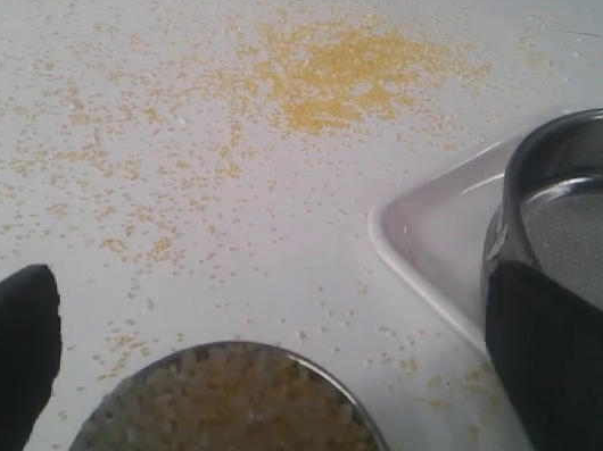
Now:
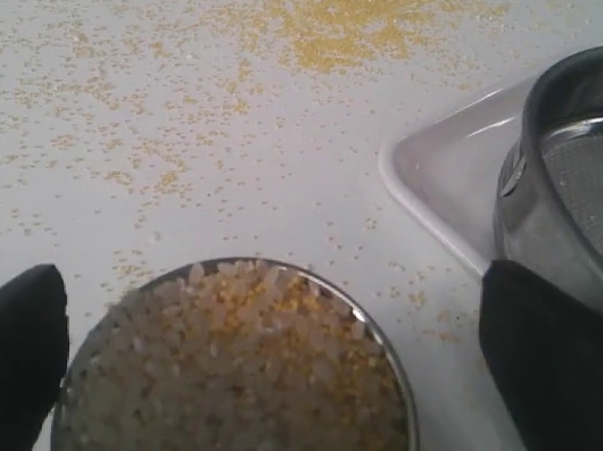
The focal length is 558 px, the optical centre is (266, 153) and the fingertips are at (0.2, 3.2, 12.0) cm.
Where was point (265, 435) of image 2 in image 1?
out of view
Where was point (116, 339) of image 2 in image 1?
[110, 429]
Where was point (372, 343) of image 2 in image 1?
[360, 427]
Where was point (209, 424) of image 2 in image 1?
out of view
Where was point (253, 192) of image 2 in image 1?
[245, 258]
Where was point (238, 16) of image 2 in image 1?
[229, 80]
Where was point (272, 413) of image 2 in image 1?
out of view
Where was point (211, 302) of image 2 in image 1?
[202, 389]
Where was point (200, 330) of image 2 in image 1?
[192, 418]
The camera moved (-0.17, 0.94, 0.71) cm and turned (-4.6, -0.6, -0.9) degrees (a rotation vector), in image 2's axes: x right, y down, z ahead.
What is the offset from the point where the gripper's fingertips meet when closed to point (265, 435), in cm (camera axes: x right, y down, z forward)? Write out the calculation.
Same point in image 1: out of view, so can't triangulate
Estimated depth: about 10.0 cm
Right of the camera = (x - centre x) * depth / focal length = (265 - 266) * 10.0 / 558 = 0.0 cm
Down from the camera = (y - centre y) * depth / focal length = (435 - 153) * 10.0 / 558 = 5.1 cm
Offset = (right, down, depth) - fingertips = (0.0, 5.1, 10.0) - (0.2, 3.2, 12.0) = (-0.2, 1.9, -2.0) cm
If I closed now, would that point be between the fingertips? maybe
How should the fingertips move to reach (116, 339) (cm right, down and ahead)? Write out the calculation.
Same point in image 1: (110, 429)
Lens distortion: small
Corrected for the turn = (110, 429) rotated by (4.6, 0.6, 0.9) degrees = (118, 372)
Parallax in y = 372 - 339 = 33 px
Pixels from centre = 372 - 153 = 219 px
Depth = (focal length * move down - pixels from centre * move ahead) / parallax = (558 * 0.94 - 219 * 0.71) / 33 = (524.52 - 155.49) / 33 = 369.03 / 33 = 11.2 cm
Right of the camera = (x - centre x) * depth / focal length = (116 - 266) * 11.2 / 558 = -3.0 cm
Down from the camera = (y - centre y) * depth / focal length = (339 - 153) * 11.2 / 558 = 3.7 cm
Offset = (right, down, depth) - fingertips = (-3.0, 3.7, 11.2) - (0.2, 3.2, 12.0) = (-3.2, 0.5, -0.8) cm
If I closed now, would that point be between the fingertips? maybe
